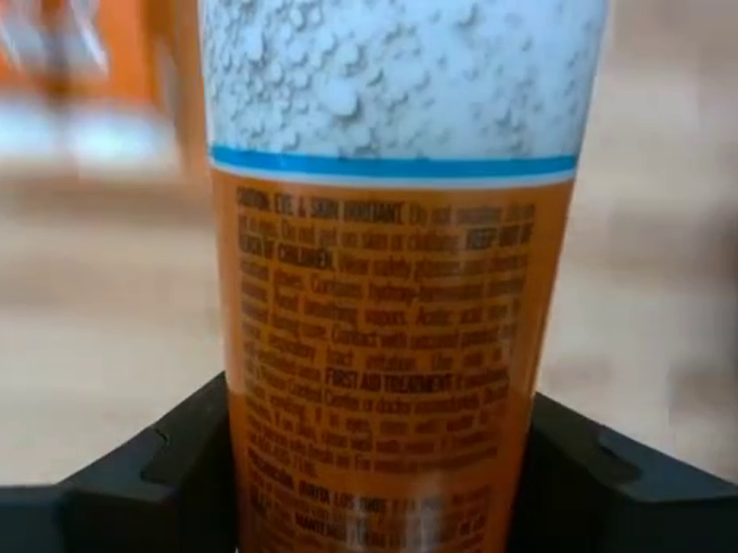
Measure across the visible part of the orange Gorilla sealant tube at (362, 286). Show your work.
Physical size ≈ 4.4 cm
Edges: (222, 286), (552, 286)
Size in the image = 552 − 222 = 330 px
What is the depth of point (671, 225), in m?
0.28
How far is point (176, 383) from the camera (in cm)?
27.5
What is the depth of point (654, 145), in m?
0.28
